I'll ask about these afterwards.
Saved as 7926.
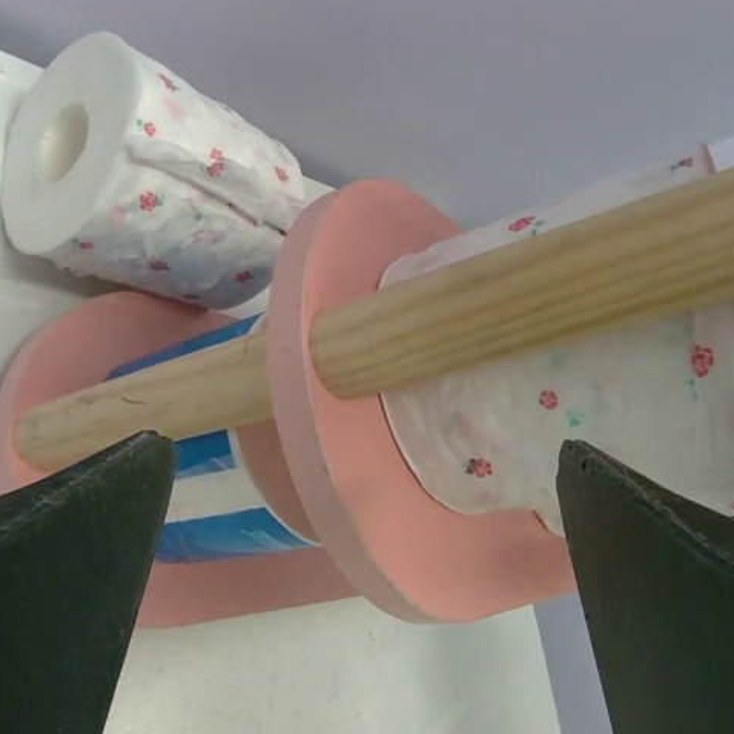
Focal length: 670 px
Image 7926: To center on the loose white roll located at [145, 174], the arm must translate left.
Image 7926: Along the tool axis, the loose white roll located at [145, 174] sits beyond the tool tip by 17.4 centimeters.
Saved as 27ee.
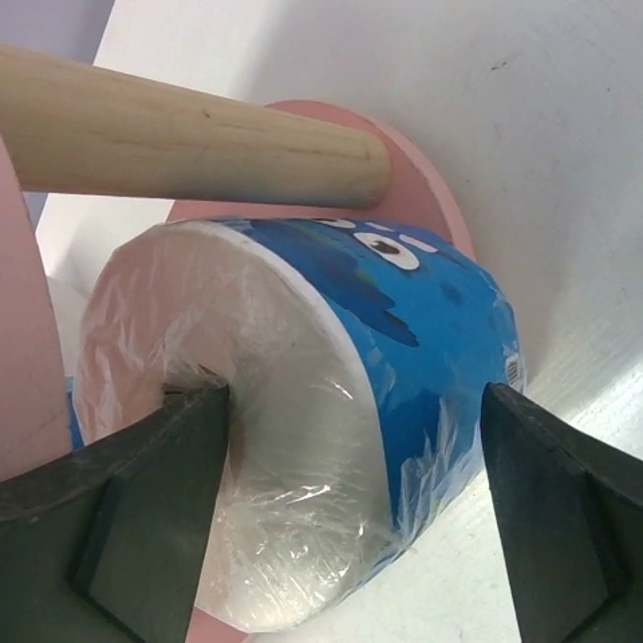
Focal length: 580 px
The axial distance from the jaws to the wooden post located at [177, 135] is 4.5 centimeters.
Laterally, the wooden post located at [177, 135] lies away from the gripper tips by 4.3 centimeters to the left.
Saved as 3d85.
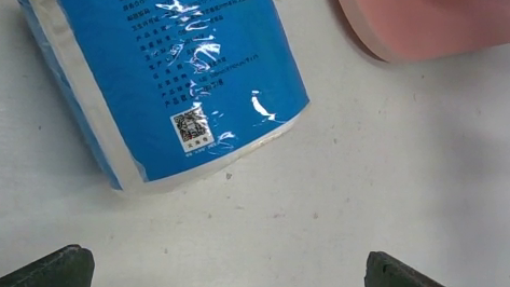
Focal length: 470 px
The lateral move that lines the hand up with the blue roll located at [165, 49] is 2.5 centimeters to the left.
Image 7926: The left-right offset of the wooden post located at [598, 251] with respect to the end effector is 5.6 centimeters to the right.
